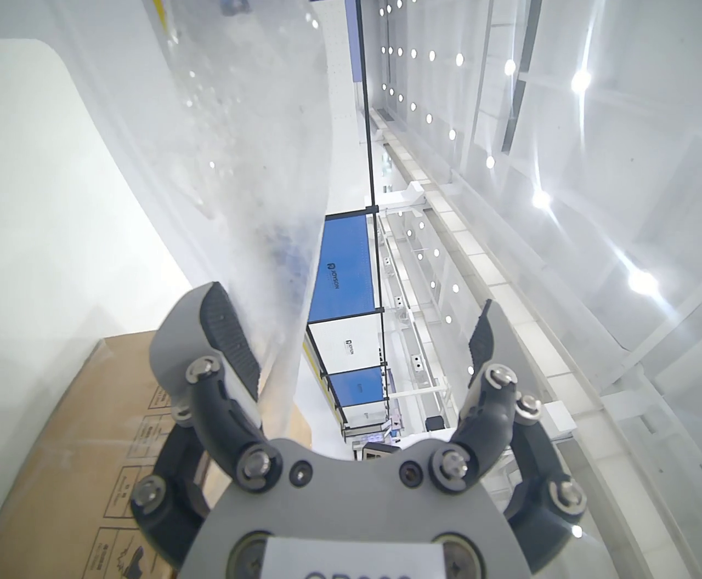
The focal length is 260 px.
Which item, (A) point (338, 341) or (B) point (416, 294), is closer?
(A) point (338, 341)

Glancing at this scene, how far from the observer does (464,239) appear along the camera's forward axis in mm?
6798

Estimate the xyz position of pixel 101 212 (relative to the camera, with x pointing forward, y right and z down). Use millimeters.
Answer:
(291, -303, -91)

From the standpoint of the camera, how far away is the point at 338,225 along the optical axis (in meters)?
2.531

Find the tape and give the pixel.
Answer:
(247, 164)

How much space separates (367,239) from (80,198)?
2457mm

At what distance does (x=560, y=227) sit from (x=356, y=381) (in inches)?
179.61

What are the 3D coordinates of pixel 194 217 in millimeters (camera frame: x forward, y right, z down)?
(1514, -961, -428)

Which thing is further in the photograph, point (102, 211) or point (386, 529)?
point (102, 211)

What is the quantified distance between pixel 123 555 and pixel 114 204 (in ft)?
1.176

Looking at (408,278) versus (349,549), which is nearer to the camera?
(349,549)

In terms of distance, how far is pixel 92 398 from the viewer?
0.224 metres

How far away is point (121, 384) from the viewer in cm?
23.2

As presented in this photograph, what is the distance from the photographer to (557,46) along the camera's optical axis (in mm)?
3781

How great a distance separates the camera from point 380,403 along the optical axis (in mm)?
5091

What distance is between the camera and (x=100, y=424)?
0.207 meters

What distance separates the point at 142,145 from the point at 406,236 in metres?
7.752

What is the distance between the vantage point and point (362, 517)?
2.03 inches
